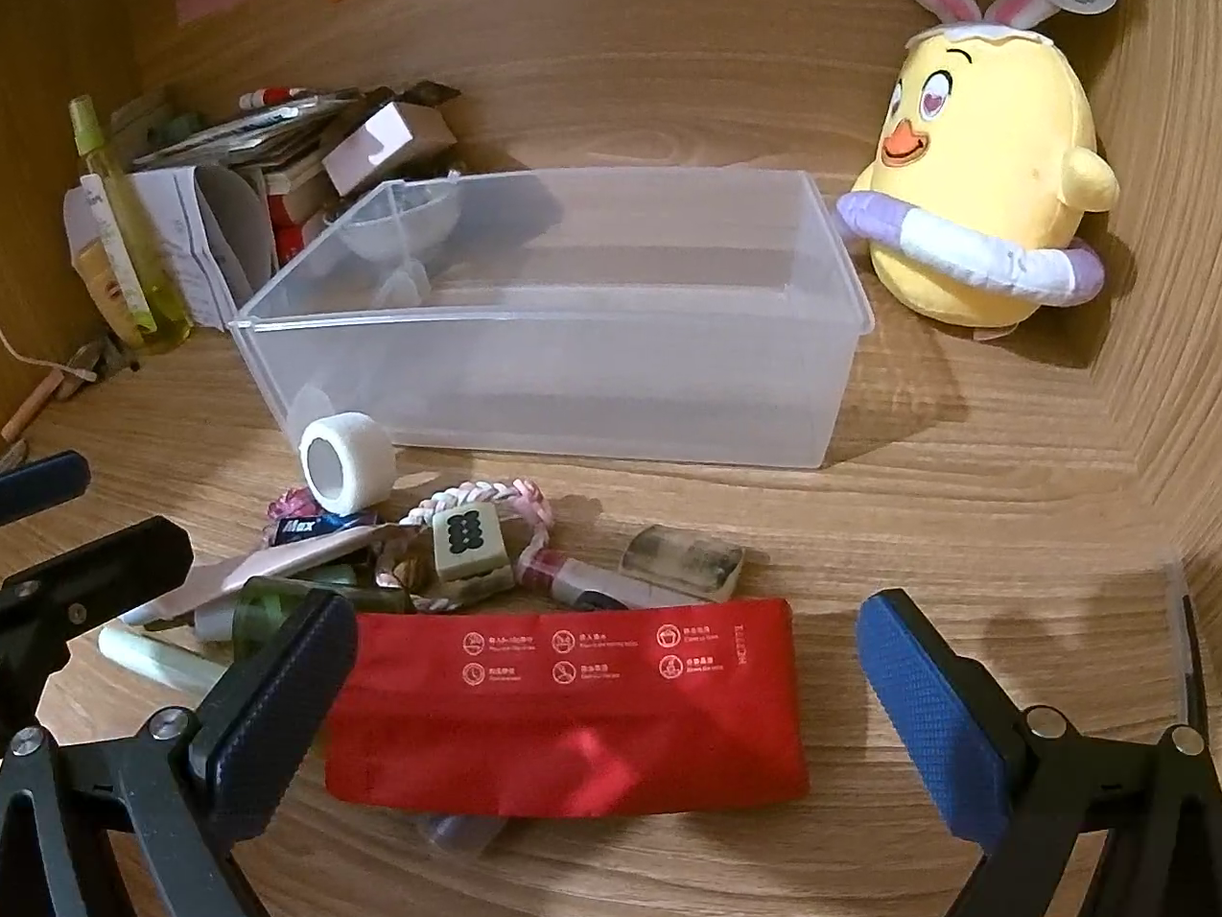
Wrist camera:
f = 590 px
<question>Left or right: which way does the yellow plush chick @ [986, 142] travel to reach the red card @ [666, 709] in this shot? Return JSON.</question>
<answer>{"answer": "left"}</answer>
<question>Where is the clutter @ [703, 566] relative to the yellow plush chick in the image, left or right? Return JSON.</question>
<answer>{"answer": "left"}</answer>
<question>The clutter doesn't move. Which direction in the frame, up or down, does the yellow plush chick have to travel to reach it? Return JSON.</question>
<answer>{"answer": "down"}</answer>
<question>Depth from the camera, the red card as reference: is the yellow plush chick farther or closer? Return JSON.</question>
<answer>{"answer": "farther"}</answer>
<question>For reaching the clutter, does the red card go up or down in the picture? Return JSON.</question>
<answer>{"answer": "up"}</answer>
